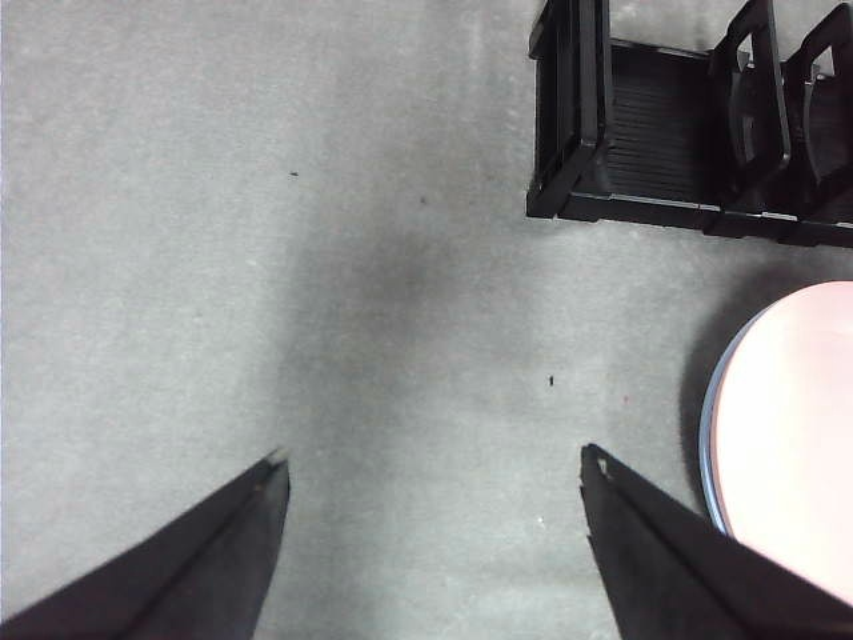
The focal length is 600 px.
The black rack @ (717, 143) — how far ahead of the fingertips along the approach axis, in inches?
Something like 11 in.
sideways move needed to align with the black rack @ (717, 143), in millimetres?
Estimate: 171 mm right.
